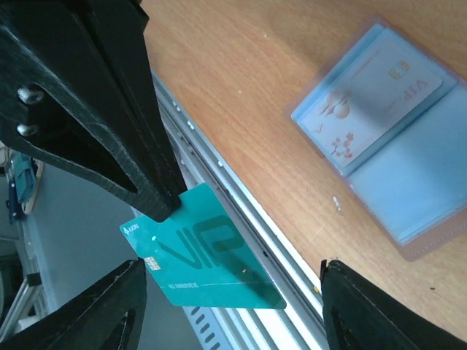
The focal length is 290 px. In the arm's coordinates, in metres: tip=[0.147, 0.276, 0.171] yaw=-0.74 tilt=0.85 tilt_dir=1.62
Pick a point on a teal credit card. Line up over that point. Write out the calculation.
Teal credit card: at (198, 258)
Spot straight below the gripper: (249, 269)
Gap right in the image ≈ -0.026 m
Gap up in the image ≈ 0.000 m
Image right, in the arm's axes = (cos(yaw), sin(yaw)) = (cos(-0.74), sin(-0.74)) = (0.738, -0.674)
Image up, in the arm's axes = (-sin(yaw), cos(yaw)) = (0.674, 0.738)
Move = gap right · image right + gap up · image up = -0.026 · (0.738, -0.674) + 0.000 · (0.674, 0.738) = (-0.019, 0.018) m
New position = tip + move = (0.147, 0.276) + (-0.019, 0.018) = (0.128, 0.294) m
Distance to move = √((-0.019)² + 0.018²) = 0.026 m
Already lined up (within 0.02 m)? 0.026 ≥ 0.02, so no
